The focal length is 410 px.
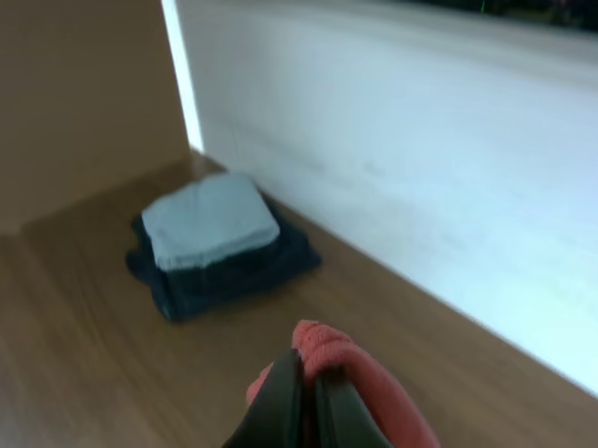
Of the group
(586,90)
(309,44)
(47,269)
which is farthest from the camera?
(47,269)

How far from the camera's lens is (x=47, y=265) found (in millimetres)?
706

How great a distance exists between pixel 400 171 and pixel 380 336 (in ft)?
0.794

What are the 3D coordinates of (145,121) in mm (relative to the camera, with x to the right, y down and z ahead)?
(-336, -225, 887)

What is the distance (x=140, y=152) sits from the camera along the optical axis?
2.977 feet

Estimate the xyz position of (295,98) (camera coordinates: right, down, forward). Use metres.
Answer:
(-0.005, -0.209, 0.674)

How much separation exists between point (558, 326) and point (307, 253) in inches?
14.73

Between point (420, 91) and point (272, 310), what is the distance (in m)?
0.377

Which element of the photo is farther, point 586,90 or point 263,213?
point 263,213

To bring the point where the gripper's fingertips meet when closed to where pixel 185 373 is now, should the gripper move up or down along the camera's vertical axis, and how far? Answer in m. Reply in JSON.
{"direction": "down", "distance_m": 0.167}

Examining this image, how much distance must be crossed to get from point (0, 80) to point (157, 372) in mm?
559

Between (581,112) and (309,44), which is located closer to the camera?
(581,112)

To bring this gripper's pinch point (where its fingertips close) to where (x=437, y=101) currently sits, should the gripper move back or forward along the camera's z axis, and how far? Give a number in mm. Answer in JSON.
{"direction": "forward", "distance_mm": 392}

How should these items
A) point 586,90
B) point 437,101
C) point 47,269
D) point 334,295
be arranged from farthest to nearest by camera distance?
1. point 47,269
2. point 334,295
3. point 437,101
4. point 586,90

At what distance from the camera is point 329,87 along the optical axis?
609mm

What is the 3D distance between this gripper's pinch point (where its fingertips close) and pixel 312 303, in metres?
0.549

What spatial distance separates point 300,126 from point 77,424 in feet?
1.755

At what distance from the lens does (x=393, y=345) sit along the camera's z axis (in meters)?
0.575

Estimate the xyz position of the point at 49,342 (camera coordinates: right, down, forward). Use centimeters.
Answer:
(-35.8, 17.1, 58.2)

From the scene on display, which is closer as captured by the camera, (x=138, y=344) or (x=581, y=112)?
(x=581, y=112)

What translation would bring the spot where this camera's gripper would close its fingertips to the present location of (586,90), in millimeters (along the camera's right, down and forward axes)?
(268, -161, 276)

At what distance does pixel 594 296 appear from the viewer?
17.80 inches

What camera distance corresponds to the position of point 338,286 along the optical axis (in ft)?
2.178

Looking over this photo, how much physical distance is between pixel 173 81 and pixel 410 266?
0.642 metres

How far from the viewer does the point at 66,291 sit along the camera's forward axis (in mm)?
659

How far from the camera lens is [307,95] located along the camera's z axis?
0.651 meters

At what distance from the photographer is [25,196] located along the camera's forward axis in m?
0.783
